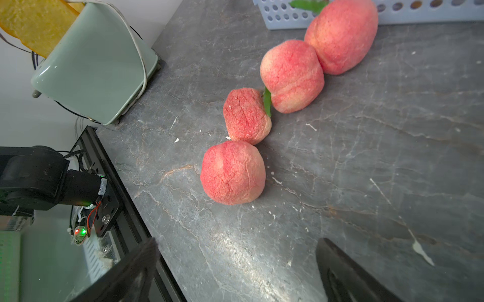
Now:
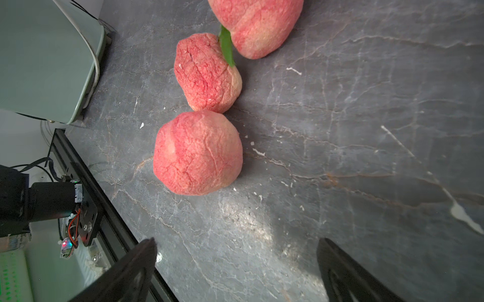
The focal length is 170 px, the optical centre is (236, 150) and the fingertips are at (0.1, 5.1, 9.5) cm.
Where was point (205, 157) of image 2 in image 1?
[243, 175]
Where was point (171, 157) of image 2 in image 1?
[219, 171]
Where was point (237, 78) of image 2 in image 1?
[269, 123]
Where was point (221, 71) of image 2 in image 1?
[260, 117]
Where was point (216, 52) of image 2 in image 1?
[258, 103]
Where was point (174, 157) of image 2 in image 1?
[221, 171]
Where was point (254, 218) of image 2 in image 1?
[266, 232]
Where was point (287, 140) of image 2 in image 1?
[300, 176]
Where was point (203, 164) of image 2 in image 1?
[241, 180]
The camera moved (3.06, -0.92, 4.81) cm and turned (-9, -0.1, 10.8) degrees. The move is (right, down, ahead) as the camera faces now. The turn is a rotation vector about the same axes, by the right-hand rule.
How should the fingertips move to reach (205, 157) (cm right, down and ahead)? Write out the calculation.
Match in image 1: (243, 175)
Lens distortion: small
Without the rotation = (243, 175) rotated by (9, 0.1, -10.8) degrees = (245, 147)
Shift in x = 245 - 205 = 40 px
Pixels from centre = 245 - 236 = 9 px
Depth = (focal length * move right - pixels from centre * move ahead) / shift = (170 * 3.06 - 9 * 4.81) / 40 = (520.2 - 43.29) / 40 = 476.91 / 40 = 11.9 cm
Right of the camera = (x - centre x) * depth / focal length = (205 - 236) * 11.9 / 170 = -2.2 cm
Down from the camera = (y - centre y) * depth / focal length = (157 - 150) * 11.9 / 170 = 0.5 cm
Offset = (right, down, depth) - fingertips = (-2.2, 0.5, 11.9) - (0.1, 5.1, 9.5) = (-2.3, -4.6, 2.4) cm
Would closing now pinch that exact spot? no
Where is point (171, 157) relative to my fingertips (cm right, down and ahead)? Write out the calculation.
Match in image 1: (219, 171)
Lens distortion: small
Without the rotation = (219, 171) rotated by (9, 0.1, -10.8) degrees = (221, 147)
Shift in x = 221 - 171 = 50 px
Pixels from centre = 221 - 236 = -15 px
Depth = (focal length * move right - pixels from centre * move ahead) / shift = (170 * 3.06 - (-15) * 4.81) / 50 = (520.2 - (-72.15)) / 50 = 592.35 / 50 = 11.8 cm
Right of the camera = (x - centre x) * depth / focal length = (171 - 236) * 11.8 / 170 = -4.5 cm
Down from the camera = (y - centre y) * depth / focal length = (157 - 150) * 11.8 / 170 = 0.5 cm
Offset = (right, down, depth) - fingertips = (-4.5, 0.5, 11.8) - (0.1, 5.1, 9.5) = (-4.6, -4.6, 2.3) cm
Would closing now pinch that exact spot? no
